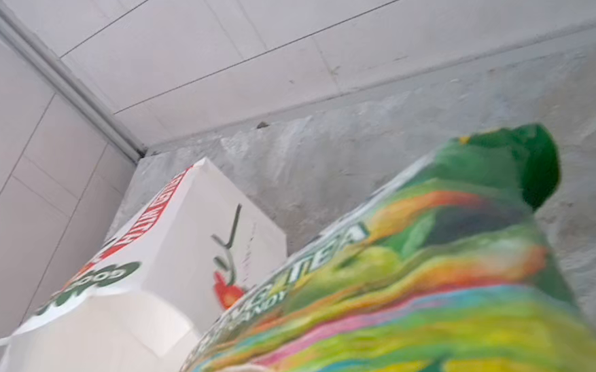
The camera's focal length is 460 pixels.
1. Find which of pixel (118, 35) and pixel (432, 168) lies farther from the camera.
pixel (118, 35)
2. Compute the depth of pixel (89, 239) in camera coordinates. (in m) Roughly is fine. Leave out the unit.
0.75
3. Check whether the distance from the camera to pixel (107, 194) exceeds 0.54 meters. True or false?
true
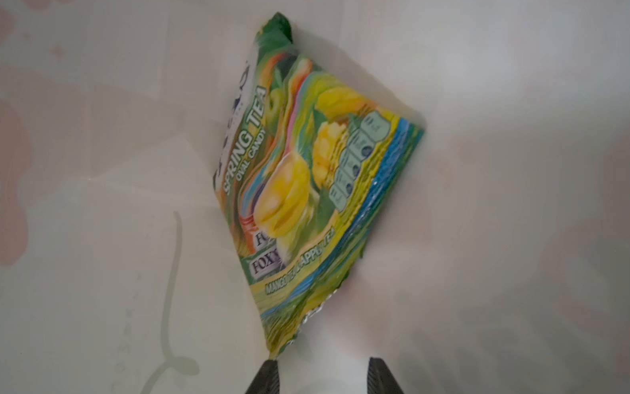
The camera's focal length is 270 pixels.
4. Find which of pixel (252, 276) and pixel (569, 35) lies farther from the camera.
pixel (252, 276)
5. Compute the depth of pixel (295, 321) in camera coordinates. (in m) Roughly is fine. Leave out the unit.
0.14
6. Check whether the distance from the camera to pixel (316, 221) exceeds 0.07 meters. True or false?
true
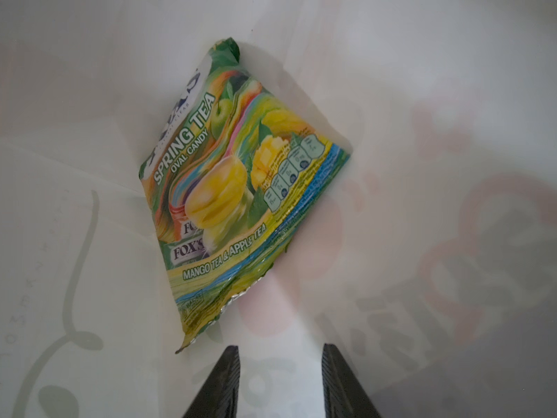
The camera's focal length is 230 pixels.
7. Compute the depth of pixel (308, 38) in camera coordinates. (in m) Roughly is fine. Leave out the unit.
0.16
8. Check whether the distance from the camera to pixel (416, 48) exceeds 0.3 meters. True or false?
false
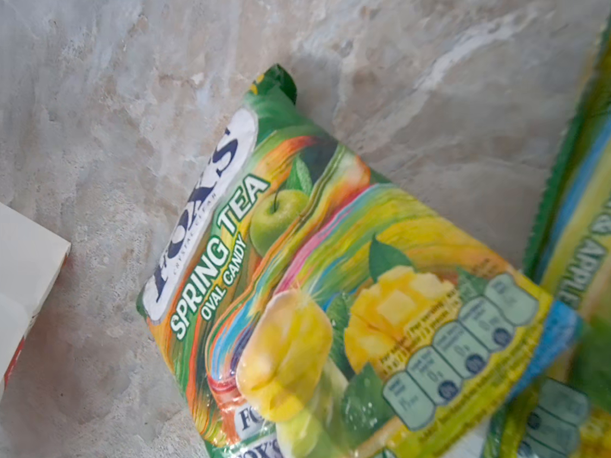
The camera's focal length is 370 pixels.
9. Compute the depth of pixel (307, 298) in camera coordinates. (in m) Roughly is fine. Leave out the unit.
0.11
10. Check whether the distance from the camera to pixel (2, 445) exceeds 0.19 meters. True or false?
true
